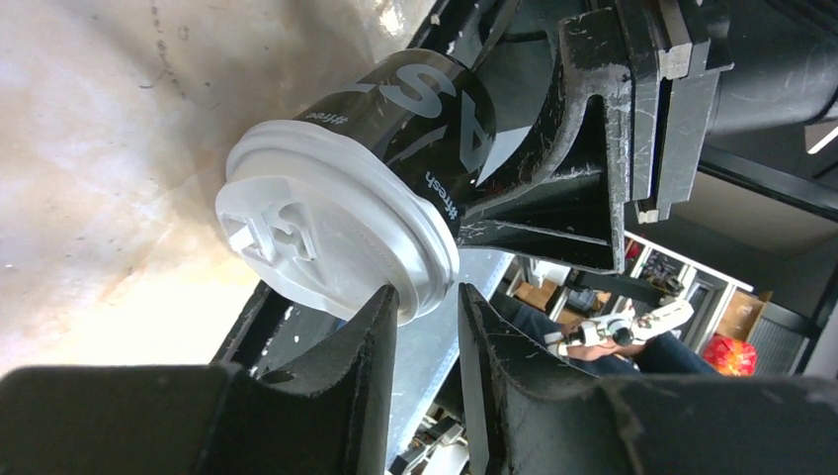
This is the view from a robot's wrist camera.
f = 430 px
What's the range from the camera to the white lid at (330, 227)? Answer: 12.7 cm from the camera.
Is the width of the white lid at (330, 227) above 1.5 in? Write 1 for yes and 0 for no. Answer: 1
